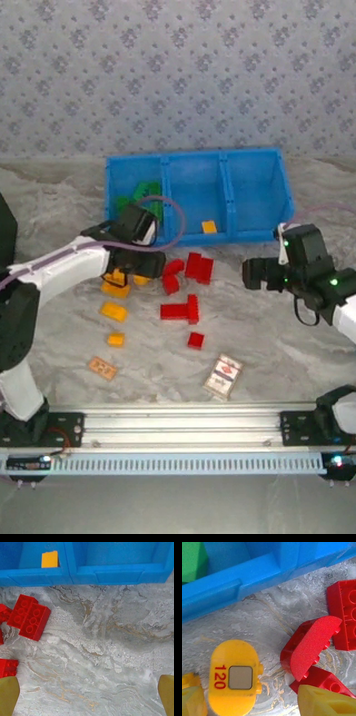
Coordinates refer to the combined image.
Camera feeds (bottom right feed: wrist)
Along the approach axis only, how far from the fingertips to the orange brick at (x=233, y=679)? (Unit: cm) Reply in plain English.
To be level with the orange brick at (x=233, y=679), the gripper must still advance 2.6 centimeters.
How much left-right adjustment before the fingers are lined up with the orange brick at (x=233, y=679)? (Unit: cm) Reply in plain English.
I need to move sideways to line up with the orange brick at (x=233, y=679), and the move is 1.3 centimeters to the left.
